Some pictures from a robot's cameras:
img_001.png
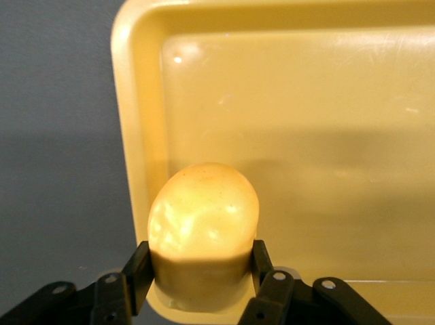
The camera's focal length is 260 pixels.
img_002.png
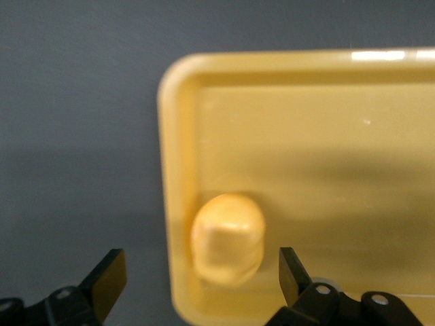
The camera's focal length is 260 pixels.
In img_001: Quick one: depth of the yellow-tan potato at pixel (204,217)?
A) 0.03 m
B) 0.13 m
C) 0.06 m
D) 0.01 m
B)
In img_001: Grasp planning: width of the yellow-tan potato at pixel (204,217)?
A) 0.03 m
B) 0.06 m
B)
